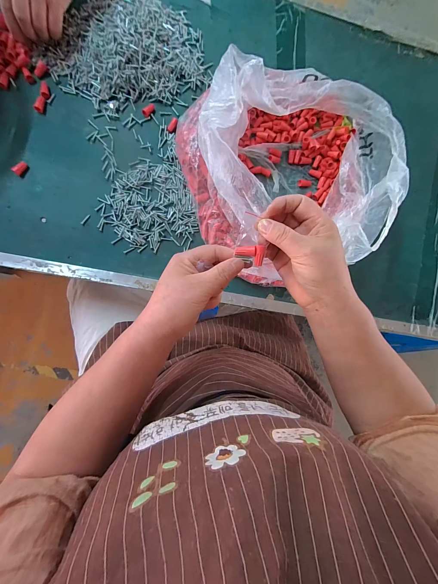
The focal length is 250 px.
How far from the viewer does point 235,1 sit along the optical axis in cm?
45.8

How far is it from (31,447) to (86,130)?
0.454 metres

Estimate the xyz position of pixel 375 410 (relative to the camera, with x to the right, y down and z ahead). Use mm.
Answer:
(173, 132, 274)

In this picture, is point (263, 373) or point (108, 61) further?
point (108, 61)

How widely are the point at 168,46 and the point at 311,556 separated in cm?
65.4

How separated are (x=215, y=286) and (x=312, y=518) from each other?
187mm

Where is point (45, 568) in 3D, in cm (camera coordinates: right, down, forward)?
(-12.2, 19.5, 17.4)

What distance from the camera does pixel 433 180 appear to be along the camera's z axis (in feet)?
1.662

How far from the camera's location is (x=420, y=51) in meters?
0.510

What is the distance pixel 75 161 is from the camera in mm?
405

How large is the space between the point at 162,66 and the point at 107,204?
25.5 cm

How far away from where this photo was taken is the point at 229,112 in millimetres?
325

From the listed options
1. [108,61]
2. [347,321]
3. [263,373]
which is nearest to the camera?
[347,321]

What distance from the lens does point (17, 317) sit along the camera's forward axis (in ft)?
3.491

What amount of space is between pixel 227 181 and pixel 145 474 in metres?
0.330

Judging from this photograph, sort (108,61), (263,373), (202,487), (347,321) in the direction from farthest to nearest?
1. (108,61)
2. (263,373)
3. (347,321)
4. (202,487)

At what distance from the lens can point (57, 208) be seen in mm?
403

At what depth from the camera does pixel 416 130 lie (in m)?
0.513

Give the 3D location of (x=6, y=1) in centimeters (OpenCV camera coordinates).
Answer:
(-29.6, -40.3, 34.4)

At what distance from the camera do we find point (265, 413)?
247mm

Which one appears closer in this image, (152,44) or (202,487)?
(202,487)

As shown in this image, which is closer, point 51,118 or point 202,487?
point 202,487

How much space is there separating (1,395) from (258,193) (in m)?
1.304
